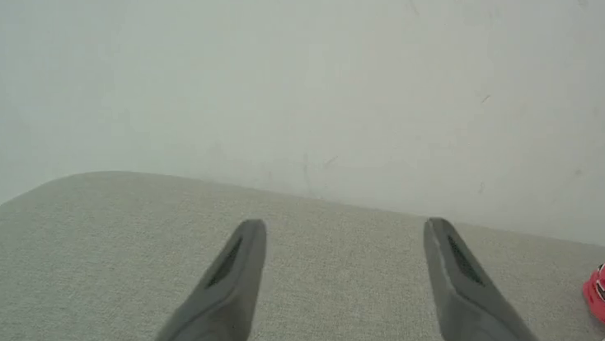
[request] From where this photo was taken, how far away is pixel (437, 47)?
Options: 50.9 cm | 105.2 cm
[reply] 50.9 cm
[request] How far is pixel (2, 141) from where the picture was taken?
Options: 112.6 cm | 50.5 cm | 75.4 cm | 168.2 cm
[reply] 75.4 cm
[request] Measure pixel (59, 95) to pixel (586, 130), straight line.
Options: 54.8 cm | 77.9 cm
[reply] 77.9 cm
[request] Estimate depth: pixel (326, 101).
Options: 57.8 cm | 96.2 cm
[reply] 57.8 cm
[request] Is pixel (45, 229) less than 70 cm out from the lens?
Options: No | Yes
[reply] Yes
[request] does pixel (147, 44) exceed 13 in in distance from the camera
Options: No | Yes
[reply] Yes
